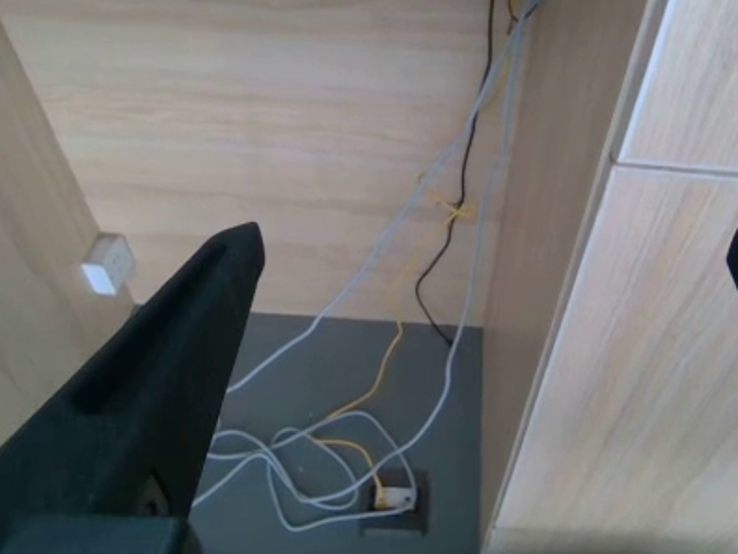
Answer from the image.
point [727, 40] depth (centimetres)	29.8
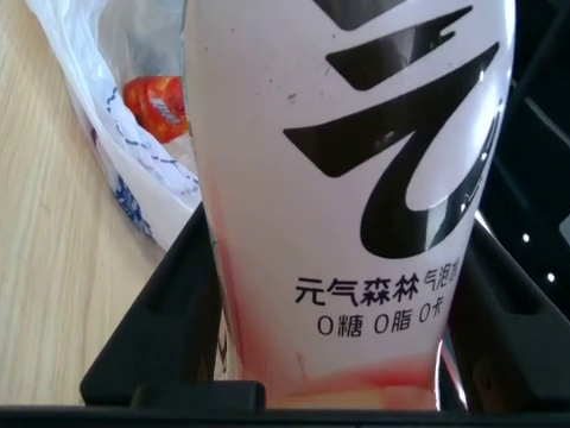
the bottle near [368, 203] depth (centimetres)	6.8
